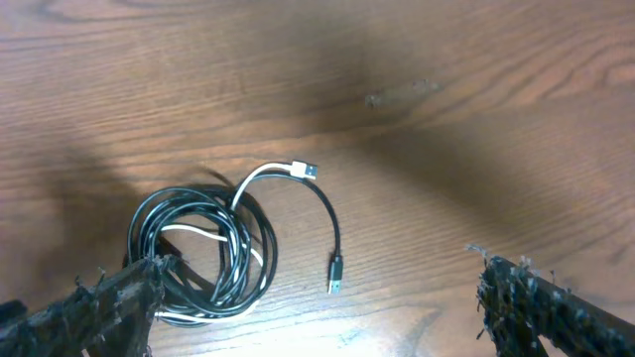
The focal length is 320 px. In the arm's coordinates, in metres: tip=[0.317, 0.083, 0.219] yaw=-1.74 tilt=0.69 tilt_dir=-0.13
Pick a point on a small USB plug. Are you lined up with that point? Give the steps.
Small USB plug: pixel (335, 272)
Going straight down, the gripper lands at: (321, 271)
Gap right in the image ≈ 0.014 m
Gap up in the image ≈ 0.000 m
Image right, in the arm's axes = (cos(yaw), sin(yaw)) = (cos(-1.74), sin(-1.74)) = (-0.168, -0.986)
Image up, in the arm's axes = (-sin(yaw), cos(yaw)) = (0.986, -0.168)
Move = gap right × image right + gap up × image up = 0.014 × (-0.168, -0.986) + 0.000 × (0.986, -0.168) = (-0.002, -0.014) m
New position = tip + move = (0.317, 0.083) + (-0.002, -0.014) = (0.315, 0.069) m
Length of the move = √((-0.002)² + (-0.014)²) = 0.014 m
Lined up (within 0.02 m)? 0.014 < 0.02, so yes
